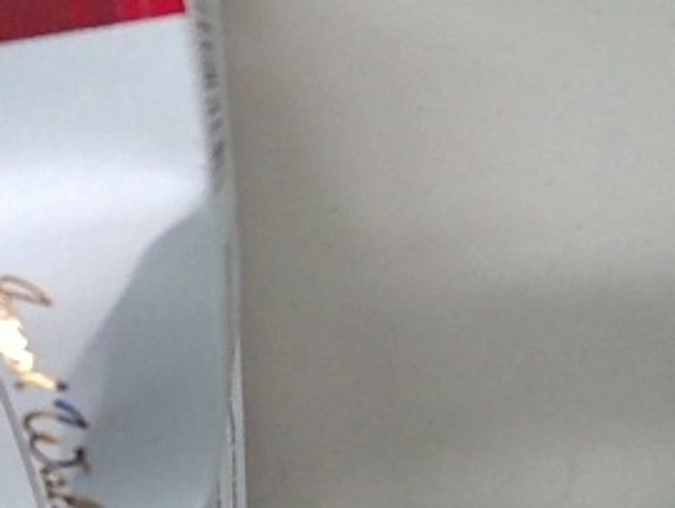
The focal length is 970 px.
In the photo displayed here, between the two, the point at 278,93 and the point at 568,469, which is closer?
the point at 278,93

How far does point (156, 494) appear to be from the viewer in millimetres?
91

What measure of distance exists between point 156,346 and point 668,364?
0.133 m

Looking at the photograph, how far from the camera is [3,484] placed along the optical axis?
0.286 ft

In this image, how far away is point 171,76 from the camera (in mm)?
88

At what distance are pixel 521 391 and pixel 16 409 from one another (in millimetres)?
124

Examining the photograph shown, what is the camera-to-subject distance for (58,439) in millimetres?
86

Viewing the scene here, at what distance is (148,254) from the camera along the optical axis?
0.285 ft

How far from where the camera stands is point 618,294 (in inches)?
7.48

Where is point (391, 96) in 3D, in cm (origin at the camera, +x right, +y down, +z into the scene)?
(0.9, -2.8, 17.7)

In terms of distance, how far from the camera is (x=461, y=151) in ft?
0.593

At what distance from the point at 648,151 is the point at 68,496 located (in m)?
0.133

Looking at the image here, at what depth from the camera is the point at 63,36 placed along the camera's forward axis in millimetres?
86

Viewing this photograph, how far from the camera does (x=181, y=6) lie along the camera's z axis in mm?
88

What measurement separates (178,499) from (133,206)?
0.094 feet

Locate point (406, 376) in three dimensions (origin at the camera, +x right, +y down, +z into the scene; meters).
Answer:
(0.013, 0.023, 0.188)

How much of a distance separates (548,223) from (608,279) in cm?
1.6

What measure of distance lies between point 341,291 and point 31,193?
0.101 m

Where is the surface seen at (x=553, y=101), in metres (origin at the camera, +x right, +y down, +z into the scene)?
(0.038, -0.027, 0.181)
